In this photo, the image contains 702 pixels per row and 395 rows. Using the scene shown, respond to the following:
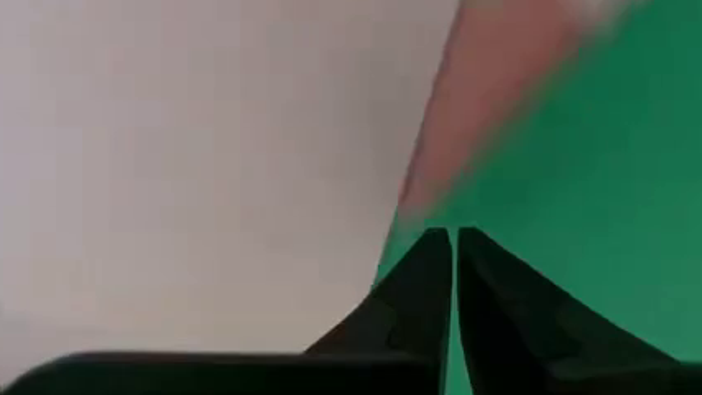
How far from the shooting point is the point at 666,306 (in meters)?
0.117

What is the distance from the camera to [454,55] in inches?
3.82

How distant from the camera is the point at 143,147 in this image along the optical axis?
0.121 m

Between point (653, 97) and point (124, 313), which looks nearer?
point (653, 97)

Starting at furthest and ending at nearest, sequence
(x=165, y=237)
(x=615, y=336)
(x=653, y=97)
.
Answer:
1. (x=165, y=237)
2. (x=653, y=97)
3. (x=615, y=336)

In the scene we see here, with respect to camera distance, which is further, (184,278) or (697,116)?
(184,278)

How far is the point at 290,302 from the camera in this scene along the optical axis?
0.139 meters

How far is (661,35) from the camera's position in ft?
0.282

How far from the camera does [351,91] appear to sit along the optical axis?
104 mm

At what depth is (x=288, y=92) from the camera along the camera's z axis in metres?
0.107

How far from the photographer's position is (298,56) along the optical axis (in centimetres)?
10.2

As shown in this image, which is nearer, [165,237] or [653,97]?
[653,97]

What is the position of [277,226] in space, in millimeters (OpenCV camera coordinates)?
(-17, 6, 126)

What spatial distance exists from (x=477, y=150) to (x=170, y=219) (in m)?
0.074

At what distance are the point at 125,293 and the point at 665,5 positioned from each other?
5.62 inches

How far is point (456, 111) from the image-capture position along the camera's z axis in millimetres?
103

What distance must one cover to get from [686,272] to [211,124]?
109 millimetres

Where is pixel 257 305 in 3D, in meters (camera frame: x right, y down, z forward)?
(-0.024, 0.027, 0.142)

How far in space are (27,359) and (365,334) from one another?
0.153 m

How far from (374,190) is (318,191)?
0.041ft

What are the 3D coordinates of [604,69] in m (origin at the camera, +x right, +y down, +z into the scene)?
(0.046, -0.023, 0.092)

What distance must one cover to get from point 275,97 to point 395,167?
0.028 metres

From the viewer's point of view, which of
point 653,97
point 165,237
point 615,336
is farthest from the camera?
point 165,237
